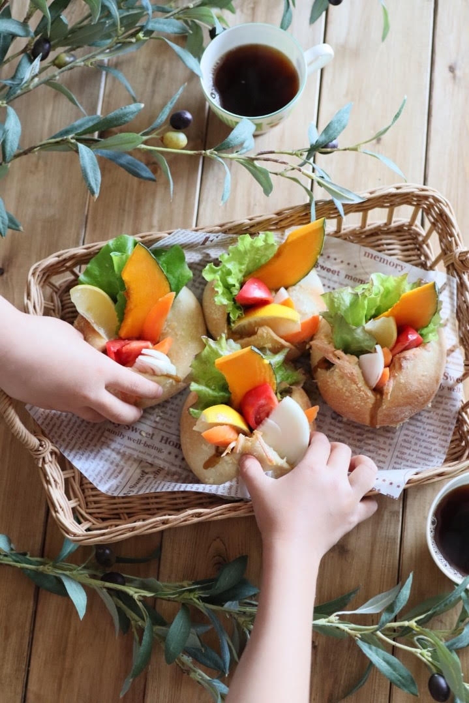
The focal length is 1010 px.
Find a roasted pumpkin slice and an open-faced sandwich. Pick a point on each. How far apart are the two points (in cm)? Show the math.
Roasted pumpkin slice: pixel (141, 290), depth ≈ 79.9 cm
Open-faced sandwich: pixel (142, 311), depth ≈ 80.4 cm
Offset across the image ≈ 1.6 cm
Depth offset = 80.4 - 79.9 = 0.5 cm
Total distance = √(offset across the image² + depth offset²) = √(1.6² + 0.5²) = 1.7 cm
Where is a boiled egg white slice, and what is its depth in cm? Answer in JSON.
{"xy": [287, 430], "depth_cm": 76.6}
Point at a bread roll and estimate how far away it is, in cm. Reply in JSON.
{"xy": [385, 400], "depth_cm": 78.1}
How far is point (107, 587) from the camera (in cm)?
80.6
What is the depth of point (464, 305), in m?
0.82
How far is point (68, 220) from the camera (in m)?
0.90
